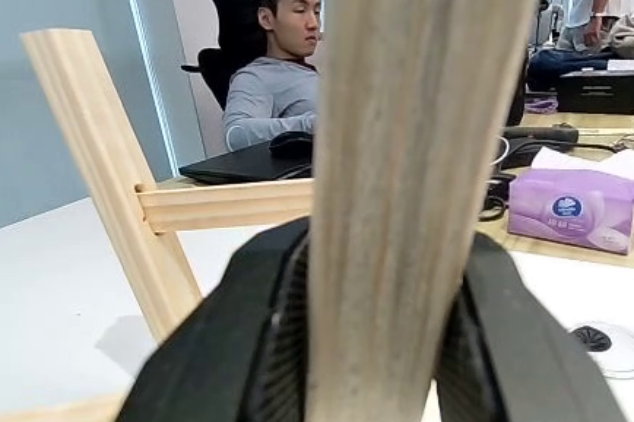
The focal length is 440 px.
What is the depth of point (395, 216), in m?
0.063
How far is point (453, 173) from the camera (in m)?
0.061
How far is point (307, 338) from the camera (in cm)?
7.3
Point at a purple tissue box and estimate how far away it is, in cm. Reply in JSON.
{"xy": [579, 208], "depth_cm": 41.5}
